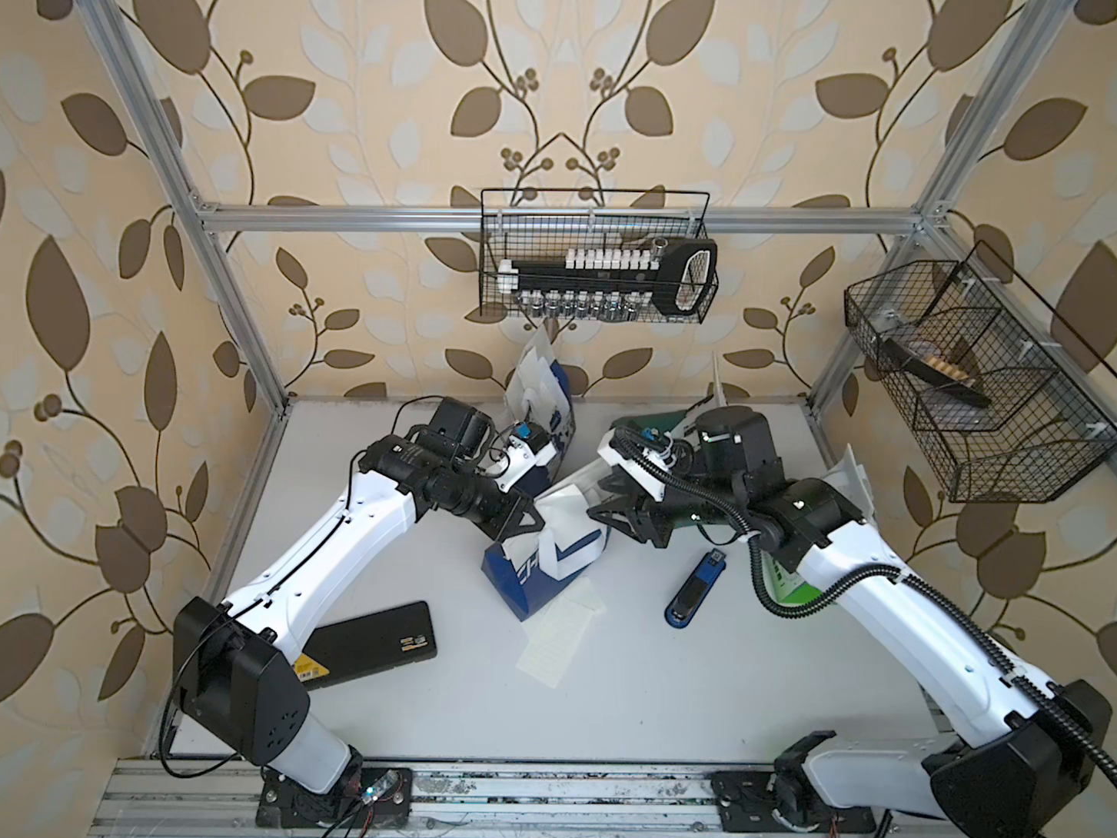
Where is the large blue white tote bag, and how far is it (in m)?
(538, 380), 1.008 m
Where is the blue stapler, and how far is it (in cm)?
(689, 599), 93.9 cm
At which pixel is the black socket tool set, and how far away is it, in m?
(671, 275), 0.853 m
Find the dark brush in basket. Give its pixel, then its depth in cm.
(937, 372), 75.7 cm
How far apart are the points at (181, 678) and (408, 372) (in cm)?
83.3
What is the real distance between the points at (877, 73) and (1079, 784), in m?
0.867
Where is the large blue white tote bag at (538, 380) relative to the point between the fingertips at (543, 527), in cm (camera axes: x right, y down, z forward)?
0.5, -23.2, 24.3
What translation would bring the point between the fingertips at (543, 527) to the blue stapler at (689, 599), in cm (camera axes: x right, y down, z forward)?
25.2, 14.2, 17.5
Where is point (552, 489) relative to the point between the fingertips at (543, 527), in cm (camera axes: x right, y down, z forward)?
1.1, -5.2, -1.6
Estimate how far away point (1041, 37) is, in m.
0.727
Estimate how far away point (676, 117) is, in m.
0.836
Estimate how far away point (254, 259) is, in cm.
101.2
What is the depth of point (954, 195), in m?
0.884
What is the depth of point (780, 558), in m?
0.536
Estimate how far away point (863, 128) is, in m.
0.837
